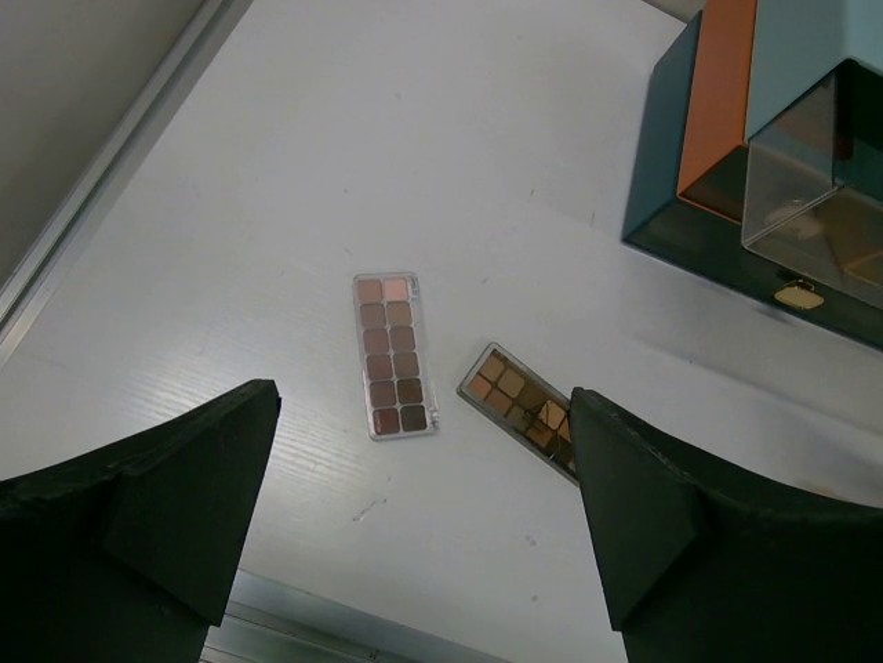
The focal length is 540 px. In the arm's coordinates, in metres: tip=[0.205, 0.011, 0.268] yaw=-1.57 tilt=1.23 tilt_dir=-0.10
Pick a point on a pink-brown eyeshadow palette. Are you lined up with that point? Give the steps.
Pink-brown eyeshadow palette: at (400, 399)
Going straight down, the gripper lands at: (339, 474)
Gap right in the picture ≈ 0.042 m
Gap up in the picture ≈ 0.056 m
Picture right, in the arm's axes = (cos(yaw), sin(yaw)) = (cos(-1.57), sin(-1.57)) = (0.001, -1.000)
Picture up, in the arm's axes = (-sin(yaw), cos(yaw)) = (1.000, 0.001)
Move = gap right × picture right + gap up × picture up = 0.042 × (0.001, -1.000) + 0.056 × (1.000, 0.001) = (0.056, -0.042) m
Target = tip + move = (0.205, 0.011) + (0.056, -0.042) = (0.261, -0.031) m
Length of the move = √(0.056² + (-0.042)²) = 0.070 m
Lined up (within 0.02 m)? 0.070 ≥ 0.02, so no
